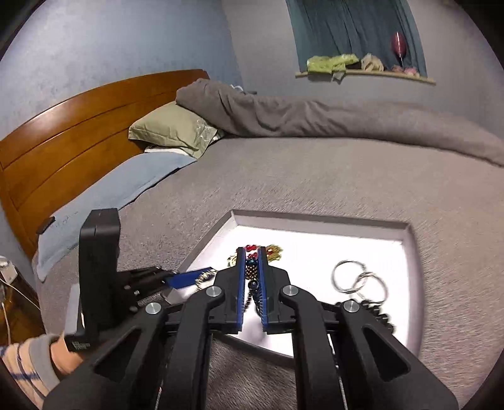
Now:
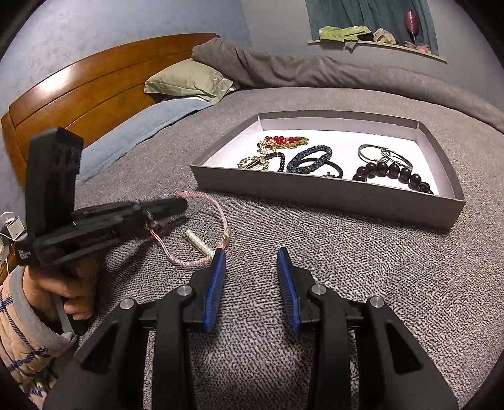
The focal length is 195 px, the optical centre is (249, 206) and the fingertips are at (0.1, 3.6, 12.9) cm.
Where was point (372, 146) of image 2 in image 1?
[350, 262]
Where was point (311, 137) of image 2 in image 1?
[285, 246]
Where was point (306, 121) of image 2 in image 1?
[281, 223]
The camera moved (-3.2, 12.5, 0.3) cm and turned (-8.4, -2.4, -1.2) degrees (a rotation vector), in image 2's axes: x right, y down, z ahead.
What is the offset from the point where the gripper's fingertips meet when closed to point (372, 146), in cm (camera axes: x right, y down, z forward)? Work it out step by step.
Same point in image 1: (350, 262)
Lens distortion: too large to triangulate
Depth by eye ≈ 22.0 cm
Right of the camera ≈ 17.0 cm
Down from the camera ≈ -8.3 cm
From the fingertips = (right, down, depth) − fingertips = (17.0, -8.3, 22.0) − (0.1, 3.6, 12.9) = (16.9, -11.9, 9.1) cm
If I closed now, would that point be between the fingertips? no
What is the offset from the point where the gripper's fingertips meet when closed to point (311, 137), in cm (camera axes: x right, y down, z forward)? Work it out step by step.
Same point in image 1: (285, 246)
Lens distortion: too large to triangulate
Depth by eye ≈ 27.9 cm
Right of the camera ≈ 9.7 cm
Down from the camera ≈ -10.9 cm
From the fingertips = (right, down, depth) − fingertips = (9.7, -10.9, 27.9) − (0.1, 3.6, 12.9) = (9.6, -14.5, 15.0) cm
If I closed now, would that point be between the fingertips? no
